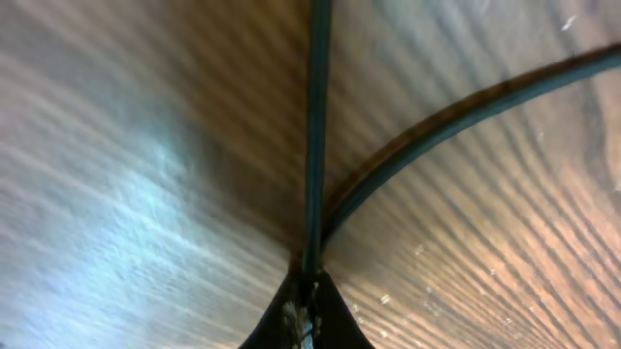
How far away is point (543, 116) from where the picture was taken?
0.253 feet

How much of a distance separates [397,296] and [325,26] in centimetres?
8.6

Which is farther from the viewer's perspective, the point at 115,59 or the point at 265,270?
the point at 265,270

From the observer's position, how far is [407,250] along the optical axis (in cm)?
9.5

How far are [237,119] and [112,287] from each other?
64 mm

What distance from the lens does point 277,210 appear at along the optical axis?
0.272 ft

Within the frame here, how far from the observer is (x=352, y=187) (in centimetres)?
8.1

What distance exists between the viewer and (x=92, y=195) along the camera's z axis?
7.5cm

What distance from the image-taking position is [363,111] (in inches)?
2.82

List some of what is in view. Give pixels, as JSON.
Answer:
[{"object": "cable", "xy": [317, 126]}]

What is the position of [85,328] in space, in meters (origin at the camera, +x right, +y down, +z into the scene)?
(-0.071, 0.048, 0.098)

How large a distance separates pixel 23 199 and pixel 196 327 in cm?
6.1

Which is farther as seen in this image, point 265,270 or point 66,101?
point 265,270

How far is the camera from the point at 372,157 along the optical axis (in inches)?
3.05

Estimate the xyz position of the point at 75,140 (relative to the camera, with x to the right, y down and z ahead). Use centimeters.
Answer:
(-5.1, -0.8, 6.8)

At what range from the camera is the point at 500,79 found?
2.80 inches

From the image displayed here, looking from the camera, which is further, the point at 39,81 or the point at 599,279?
the point at 599,279
